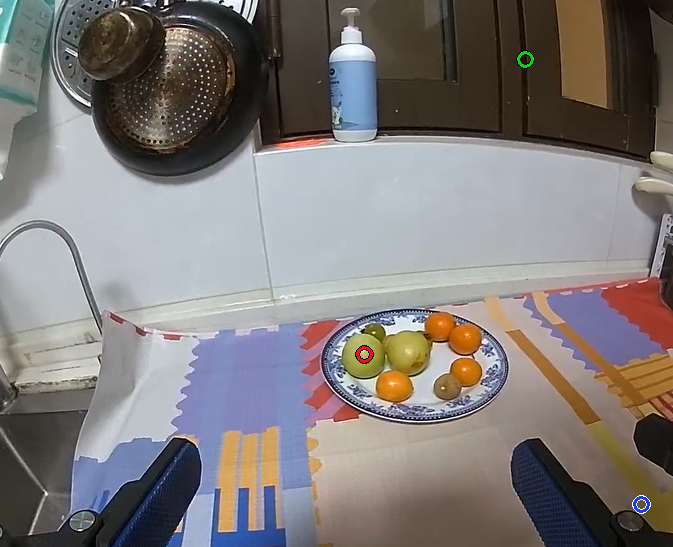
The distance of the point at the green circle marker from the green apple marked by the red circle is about fifty-three centimetres.
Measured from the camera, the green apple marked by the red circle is forty centimetres away.
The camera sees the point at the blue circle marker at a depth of twenty centimetres.
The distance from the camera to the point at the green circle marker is forty-nine centimetres.
